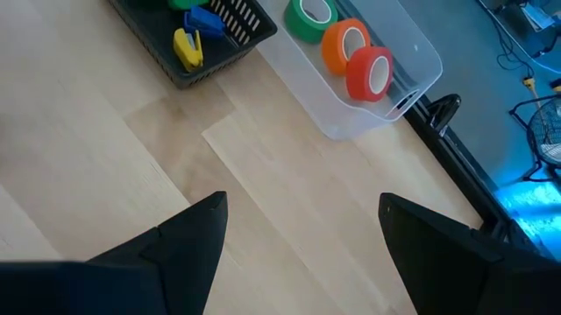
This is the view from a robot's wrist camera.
Operator here: in the gripper camera, should I jog up or down to aim at the yellow stapler? up
How far sideways must you move the gripper to be aligned with the yellow stapler (centimeters)? left: 9.8
Give me the depth of the yellow stapler. Give it in centimeters. Leave out the unit. 27.1
